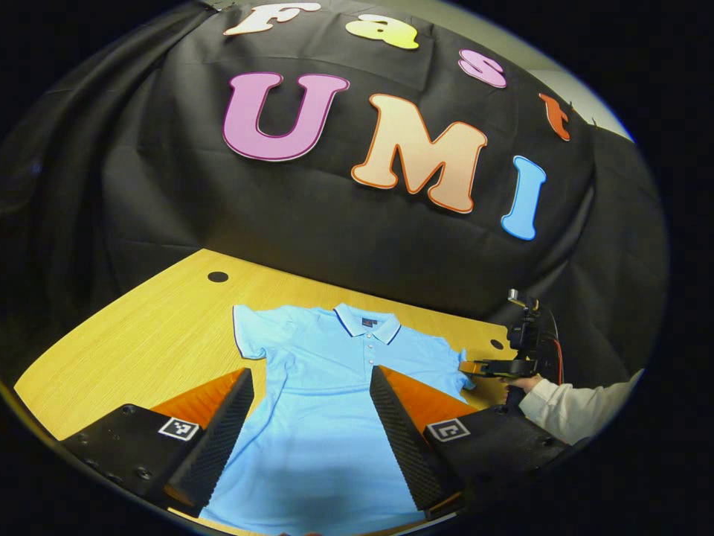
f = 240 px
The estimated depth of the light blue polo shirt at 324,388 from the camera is thirty-two centimetres.
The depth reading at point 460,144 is forty-nine centimetres.
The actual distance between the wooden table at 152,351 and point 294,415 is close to twenty-five centimetres.
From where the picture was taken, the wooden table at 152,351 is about twenty-four centimetres away.
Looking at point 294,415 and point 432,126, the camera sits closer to point 294,415.
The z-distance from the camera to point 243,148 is forty-seven centimetres.
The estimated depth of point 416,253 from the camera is sixty-two centimetres.
